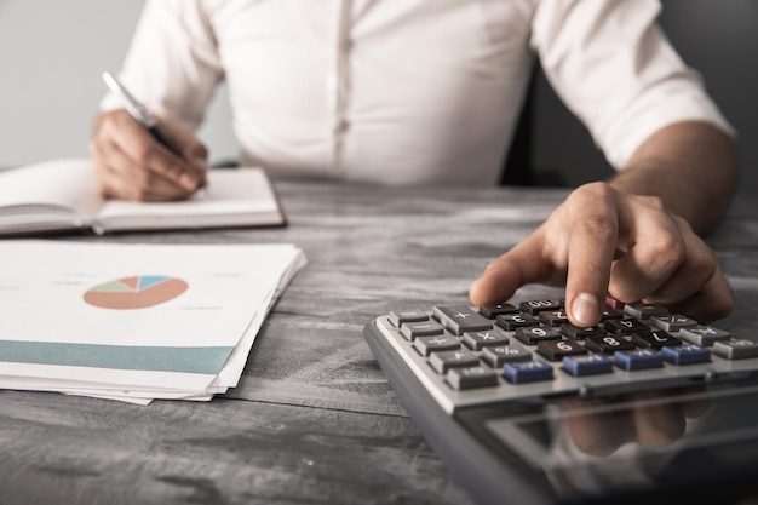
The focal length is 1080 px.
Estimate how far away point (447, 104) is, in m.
0.91
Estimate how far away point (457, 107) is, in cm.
91.0
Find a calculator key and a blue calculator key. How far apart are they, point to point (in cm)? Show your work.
Calculator key: at (461, 319), depth ≈ 41.7 cm
Blue calculator key: at (527, 372), depth ≈ 37.3 cm
Difference in the image plane ≈ 2.5 cm
Depth difference = 41.7 - 37.3 = 4.4 cm
Total distance = √(difference in the image plane² + depth difference²) = √(2.5² + 4.4²) = 5.1 cm
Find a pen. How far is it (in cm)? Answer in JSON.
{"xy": [142, 116], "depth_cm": 72.4}
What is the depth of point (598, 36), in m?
0.82
